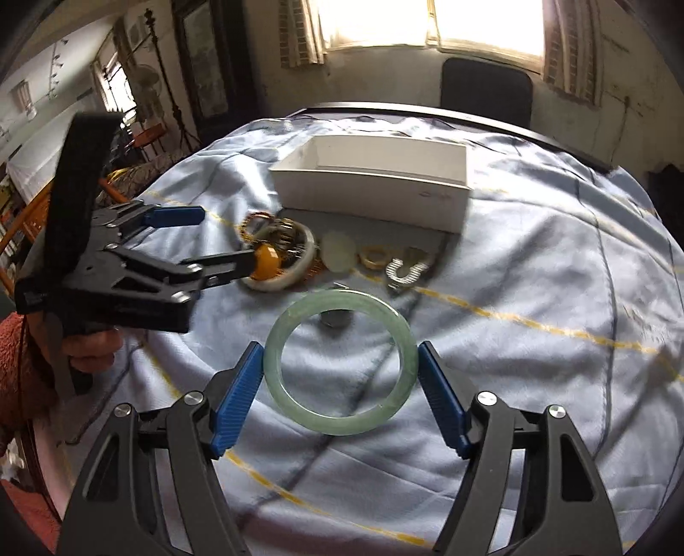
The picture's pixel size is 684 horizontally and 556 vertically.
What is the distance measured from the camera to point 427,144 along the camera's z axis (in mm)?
239

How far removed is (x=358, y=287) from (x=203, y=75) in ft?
6.349

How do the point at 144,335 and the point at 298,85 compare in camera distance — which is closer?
the point at 144,335

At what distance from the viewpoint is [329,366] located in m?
0.150

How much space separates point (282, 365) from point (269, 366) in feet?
0.153

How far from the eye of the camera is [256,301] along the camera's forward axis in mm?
190

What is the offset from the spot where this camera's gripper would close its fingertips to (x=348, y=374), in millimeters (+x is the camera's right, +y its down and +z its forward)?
(4, 18, 16)

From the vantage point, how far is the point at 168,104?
147.4 cm

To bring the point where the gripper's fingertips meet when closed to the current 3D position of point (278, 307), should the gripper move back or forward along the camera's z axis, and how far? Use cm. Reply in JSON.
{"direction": "forward", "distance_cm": 5.5}

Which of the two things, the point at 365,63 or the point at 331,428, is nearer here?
the point at 331,428

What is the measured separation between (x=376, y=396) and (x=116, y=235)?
19.2 centimetres

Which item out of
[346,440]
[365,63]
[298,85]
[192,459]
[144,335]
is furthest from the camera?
[298,85]

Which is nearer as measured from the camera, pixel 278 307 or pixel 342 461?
pixel 342 461

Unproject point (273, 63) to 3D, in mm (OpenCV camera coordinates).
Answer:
(-403, -1318, 1158)

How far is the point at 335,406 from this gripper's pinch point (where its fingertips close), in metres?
0.034

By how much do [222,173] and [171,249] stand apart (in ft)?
0.442

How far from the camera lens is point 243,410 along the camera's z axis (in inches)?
3.24

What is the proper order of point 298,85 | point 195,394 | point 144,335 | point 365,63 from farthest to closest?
point 298,85 > point 365,63 > point 144,335 > point 195,394

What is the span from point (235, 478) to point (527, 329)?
0.198 metres

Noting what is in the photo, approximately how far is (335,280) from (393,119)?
441 millimetres

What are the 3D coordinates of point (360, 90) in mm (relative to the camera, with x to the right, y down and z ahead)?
(112, -1005, 1124)

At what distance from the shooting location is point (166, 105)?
58.54 inches

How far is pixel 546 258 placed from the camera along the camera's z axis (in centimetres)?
16.7

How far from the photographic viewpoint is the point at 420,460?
0.105 m

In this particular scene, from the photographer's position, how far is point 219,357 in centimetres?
16.3

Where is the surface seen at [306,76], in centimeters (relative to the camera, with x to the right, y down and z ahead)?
(-18.8, -117.1, 116.6)

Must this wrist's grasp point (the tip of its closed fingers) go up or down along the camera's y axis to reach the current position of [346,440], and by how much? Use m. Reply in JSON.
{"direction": "down", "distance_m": 0.047}
